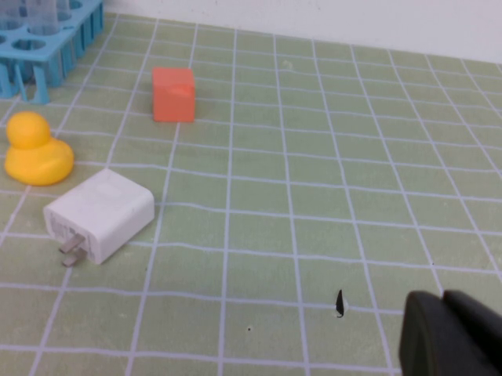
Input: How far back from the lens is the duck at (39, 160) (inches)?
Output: approximately 13.7 in
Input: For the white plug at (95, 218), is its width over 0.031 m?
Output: yes
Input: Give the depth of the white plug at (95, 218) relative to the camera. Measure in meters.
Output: approximately 0.299 m
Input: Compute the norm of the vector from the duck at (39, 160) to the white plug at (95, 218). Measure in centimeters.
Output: approximately 8.4 cm
